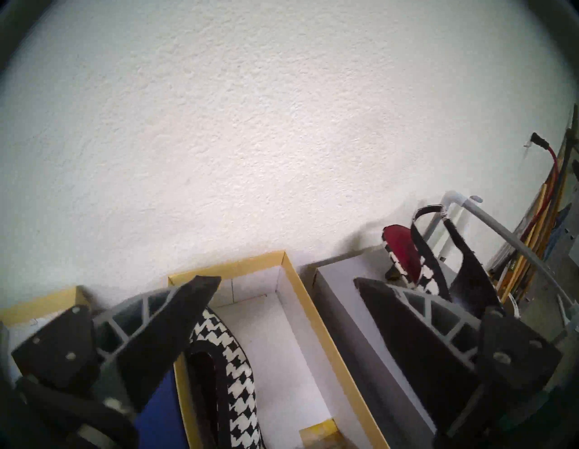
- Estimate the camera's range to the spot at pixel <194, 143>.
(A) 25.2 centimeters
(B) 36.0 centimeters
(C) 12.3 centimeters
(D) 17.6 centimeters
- D
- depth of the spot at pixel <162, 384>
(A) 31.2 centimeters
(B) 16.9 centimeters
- B
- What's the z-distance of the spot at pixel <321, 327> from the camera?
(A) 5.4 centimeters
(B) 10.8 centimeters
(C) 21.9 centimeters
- C
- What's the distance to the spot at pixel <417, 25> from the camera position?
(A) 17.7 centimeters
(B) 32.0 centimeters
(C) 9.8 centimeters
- A
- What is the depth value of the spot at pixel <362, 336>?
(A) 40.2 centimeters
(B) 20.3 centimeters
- B
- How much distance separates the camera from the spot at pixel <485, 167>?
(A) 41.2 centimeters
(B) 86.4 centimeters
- A
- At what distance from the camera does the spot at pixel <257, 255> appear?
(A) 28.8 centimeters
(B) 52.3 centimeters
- A
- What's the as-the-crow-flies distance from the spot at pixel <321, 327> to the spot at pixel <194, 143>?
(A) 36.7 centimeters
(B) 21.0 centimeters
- B
